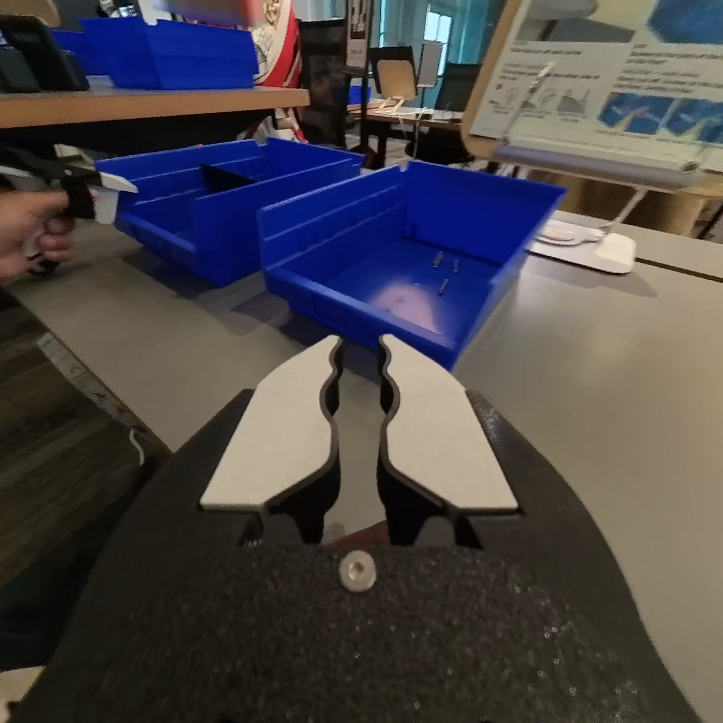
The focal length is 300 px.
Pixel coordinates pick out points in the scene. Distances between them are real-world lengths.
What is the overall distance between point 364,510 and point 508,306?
28.6cm

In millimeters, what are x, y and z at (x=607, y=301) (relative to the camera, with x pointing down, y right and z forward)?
(-73, 301, 370)

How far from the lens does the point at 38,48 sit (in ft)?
1.66

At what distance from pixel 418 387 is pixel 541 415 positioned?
19.9 centimetres

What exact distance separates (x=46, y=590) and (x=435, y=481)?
42.7 cm

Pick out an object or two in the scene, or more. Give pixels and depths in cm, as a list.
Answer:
- instruction board (606,78): 34.7 cm

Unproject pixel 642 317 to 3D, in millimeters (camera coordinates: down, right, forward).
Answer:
(-50, 321, 346)

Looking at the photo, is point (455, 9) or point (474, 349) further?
point (455, 9)

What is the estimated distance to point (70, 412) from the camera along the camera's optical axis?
1.10m

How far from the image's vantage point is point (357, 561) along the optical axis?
2.02 inches

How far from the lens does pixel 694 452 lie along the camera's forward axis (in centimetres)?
22.3

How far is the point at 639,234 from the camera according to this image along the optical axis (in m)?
0.53

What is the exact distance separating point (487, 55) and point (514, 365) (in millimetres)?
425

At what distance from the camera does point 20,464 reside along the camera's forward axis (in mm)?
960

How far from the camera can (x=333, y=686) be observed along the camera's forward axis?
1.51 inches

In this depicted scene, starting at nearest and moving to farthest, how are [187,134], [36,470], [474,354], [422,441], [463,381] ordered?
[422,441] → [463,381] → [474,354] → [187,134] → [36,470]

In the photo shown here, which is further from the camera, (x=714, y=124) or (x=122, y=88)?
(x=122, y=88)

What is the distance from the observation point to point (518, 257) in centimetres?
24.9
